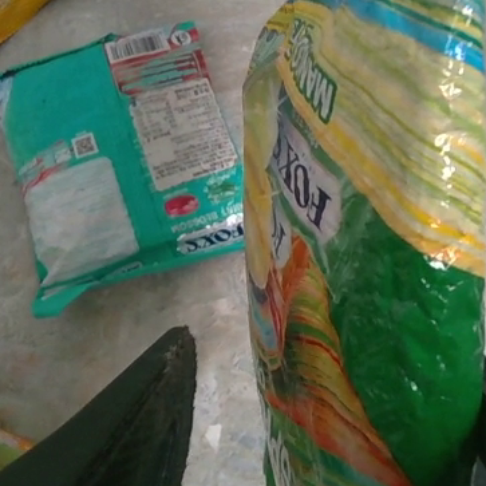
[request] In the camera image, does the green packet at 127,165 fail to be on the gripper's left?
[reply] no
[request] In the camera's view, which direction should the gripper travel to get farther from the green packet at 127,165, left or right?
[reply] right
